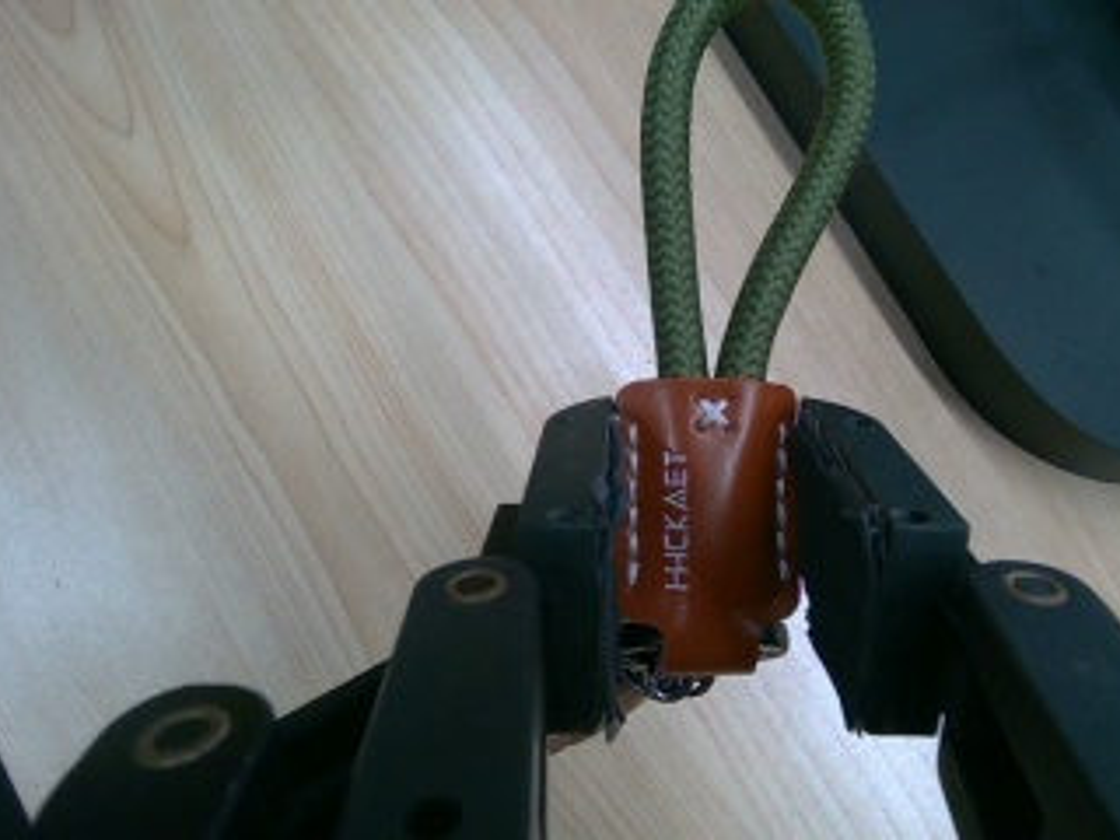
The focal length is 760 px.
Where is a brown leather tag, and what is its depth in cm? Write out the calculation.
Position in the image: (701, 547)
Edges: (707, 379), (707, 673)
Span in the image = 673 - 379 = 294 px
True span ~ 3.6 cm
Distance = focal length * true span / span in the image = 760 * 3.6 / 294 = 9.3 cm
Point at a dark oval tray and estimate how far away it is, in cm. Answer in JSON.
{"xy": [1114, 204], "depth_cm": 26.0}
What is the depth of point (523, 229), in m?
0.236
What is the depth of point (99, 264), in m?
0.220
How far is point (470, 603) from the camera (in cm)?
6.6
